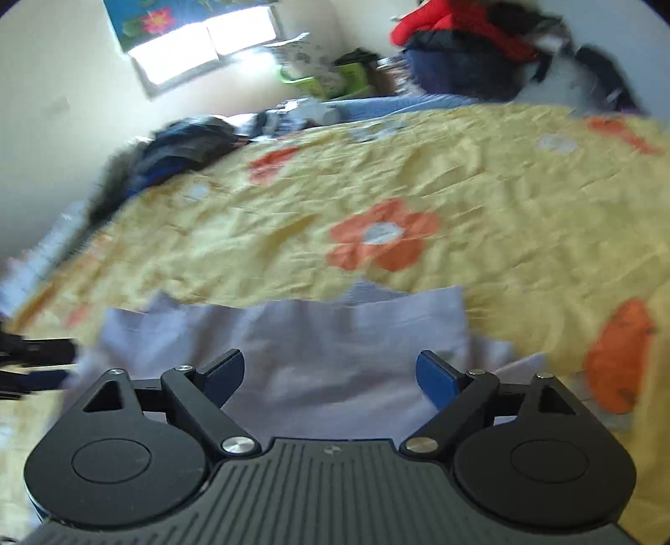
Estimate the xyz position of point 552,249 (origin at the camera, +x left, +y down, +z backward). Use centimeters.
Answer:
(-15.8, -2.2, -18.0)

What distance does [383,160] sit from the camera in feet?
1.192

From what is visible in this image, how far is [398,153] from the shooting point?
0.371 metres

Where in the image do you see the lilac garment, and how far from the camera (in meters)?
(318, 335), 0.188 meters

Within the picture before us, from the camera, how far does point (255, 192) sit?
0.406 m

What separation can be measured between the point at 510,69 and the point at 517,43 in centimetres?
15.4

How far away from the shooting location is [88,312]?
32.2 cm

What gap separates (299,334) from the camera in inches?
7.57

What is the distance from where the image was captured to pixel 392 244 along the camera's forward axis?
23.6cm

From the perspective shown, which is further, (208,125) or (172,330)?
(208,125)

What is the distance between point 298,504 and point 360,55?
8.671 ft

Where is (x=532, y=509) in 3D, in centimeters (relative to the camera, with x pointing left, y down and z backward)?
(-3.4, 3.9, -3.3)

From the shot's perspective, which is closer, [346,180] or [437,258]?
[437,258]

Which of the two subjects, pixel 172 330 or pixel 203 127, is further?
pixel 203 127

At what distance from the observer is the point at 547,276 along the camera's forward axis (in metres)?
0.167

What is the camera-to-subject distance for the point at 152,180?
62.3 centimetres

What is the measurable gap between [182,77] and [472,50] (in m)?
1.772

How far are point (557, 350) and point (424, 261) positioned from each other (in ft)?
0.362

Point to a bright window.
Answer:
[205, 45]
